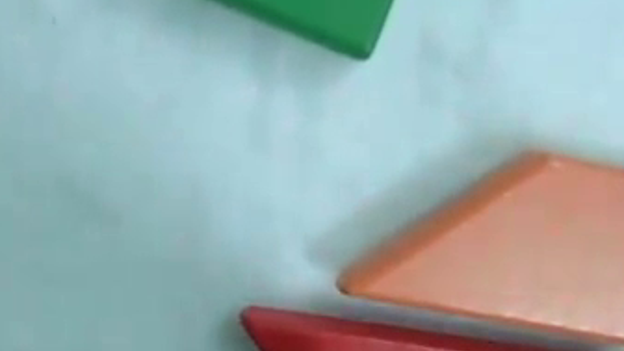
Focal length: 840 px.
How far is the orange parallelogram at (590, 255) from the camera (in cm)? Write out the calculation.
Real span: about 2.9 cm
Endpoints: (575, 337), (607, 163)
Apparent span = sqrt((607 - 575)^2 + (337 - 163)^2) = 177 px
Depth = focal length * real span / apparent span = 840 * 2.9 / 177 = 13.8 cm
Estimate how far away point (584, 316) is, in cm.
14.0
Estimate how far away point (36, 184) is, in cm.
12.7
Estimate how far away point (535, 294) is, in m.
0.138
